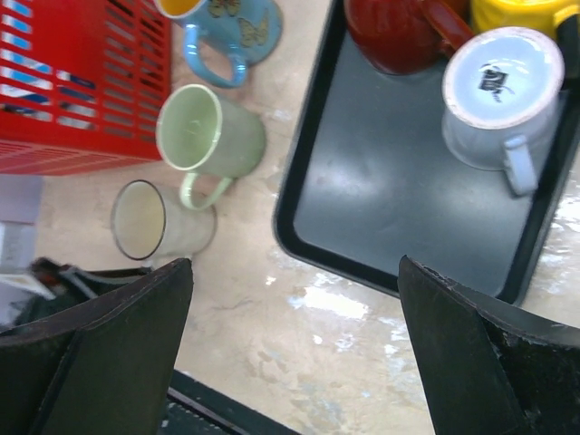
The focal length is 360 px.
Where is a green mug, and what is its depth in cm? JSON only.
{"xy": [206, 135], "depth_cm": 43.2}
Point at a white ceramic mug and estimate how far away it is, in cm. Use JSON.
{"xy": [504, 77], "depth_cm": 23.0}
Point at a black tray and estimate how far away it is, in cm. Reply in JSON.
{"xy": [375, 192], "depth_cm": 35.7}
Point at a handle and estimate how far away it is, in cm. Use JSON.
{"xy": [194, 33], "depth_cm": 34.0}
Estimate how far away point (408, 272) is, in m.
0.136
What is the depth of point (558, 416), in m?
0.061
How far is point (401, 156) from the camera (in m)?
0.347
